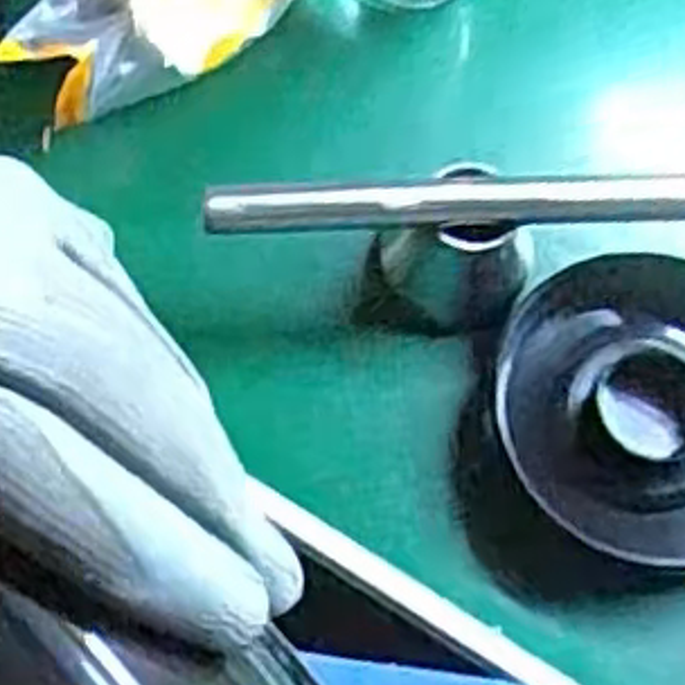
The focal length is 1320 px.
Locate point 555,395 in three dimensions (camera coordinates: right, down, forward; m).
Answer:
(0.084, 0.020, 0.530)

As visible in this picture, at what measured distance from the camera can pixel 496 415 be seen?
1.744 feet

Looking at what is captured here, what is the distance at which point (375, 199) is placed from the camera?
1.629 ft

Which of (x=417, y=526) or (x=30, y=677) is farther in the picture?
(x=417, y=526)

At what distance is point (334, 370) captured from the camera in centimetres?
55.0

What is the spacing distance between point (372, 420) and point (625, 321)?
10.8cm

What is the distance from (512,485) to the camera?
0.53 m

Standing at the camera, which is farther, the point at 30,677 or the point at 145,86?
the point at 145,86

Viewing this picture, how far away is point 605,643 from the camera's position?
1.662 feet

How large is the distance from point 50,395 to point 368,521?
0.31 meters

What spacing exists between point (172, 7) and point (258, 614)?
1.201 ft

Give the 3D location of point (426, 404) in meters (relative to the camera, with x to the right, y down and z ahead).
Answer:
(0.034, 0.025, 0.541)

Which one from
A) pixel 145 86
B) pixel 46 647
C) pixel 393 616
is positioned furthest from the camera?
pixel 145 86

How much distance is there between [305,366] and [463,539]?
3.73 inches

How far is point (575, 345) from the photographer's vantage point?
1.748ft

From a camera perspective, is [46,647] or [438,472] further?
[438,472]

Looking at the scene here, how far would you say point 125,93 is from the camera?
1.782 ft

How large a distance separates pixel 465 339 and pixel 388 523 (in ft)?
0.26

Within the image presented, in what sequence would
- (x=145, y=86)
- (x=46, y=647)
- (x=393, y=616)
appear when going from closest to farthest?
(x=46, y=647)
(x=393, y=616)
(x=145, y=86)

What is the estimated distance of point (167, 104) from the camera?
1.934 feet

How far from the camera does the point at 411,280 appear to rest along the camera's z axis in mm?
544

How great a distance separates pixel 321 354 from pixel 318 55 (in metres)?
0.15

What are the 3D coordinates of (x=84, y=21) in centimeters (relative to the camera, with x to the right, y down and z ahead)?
(-10.5, -13.1, 52.5)
